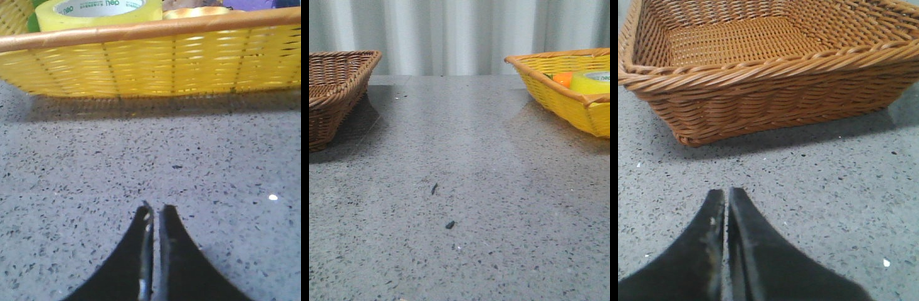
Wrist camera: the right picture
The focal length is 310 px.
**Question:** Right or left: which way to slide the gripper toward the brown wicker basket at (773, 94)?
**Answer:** right

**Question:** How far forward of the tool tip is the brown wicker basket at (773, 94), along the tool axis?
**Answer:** 9.2 centimeters

